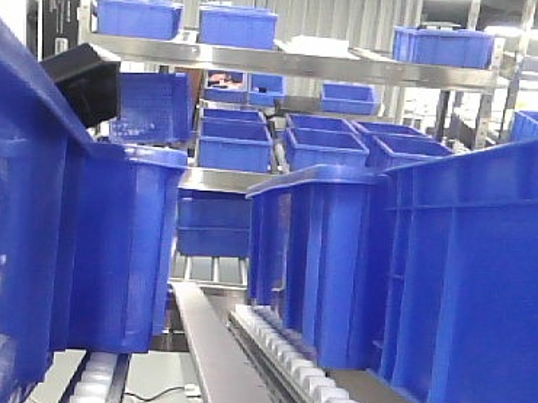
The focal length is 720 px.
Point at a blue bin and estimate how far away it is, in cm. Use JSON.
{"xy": [127, 211], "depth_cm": 57.6}
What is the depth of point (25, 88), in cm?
28.3
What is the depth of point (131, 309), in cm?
59.6
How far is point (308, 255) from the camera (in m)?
0.643
